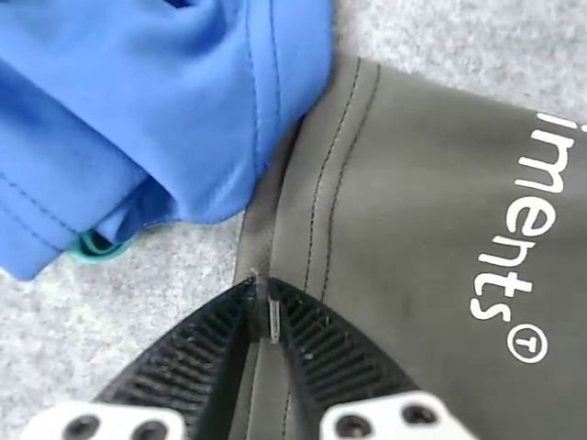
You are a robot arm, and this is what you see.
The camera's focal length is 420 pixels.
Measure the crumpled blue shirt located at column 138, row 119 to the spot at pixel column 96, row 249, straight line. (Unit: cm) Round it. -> 4
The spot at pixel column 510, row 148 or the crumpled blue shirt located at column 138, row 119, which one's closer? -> crumpled blue shirt located at column 138, row 119
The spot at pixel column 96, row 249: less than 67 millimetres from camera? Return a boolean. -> false
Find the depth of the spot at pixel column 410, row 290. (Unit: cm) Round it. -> 13
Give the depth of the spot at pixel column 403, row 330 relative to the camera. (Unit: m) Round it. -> 0.13
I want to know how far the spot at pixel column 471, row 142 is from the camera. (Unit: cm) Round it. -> 13
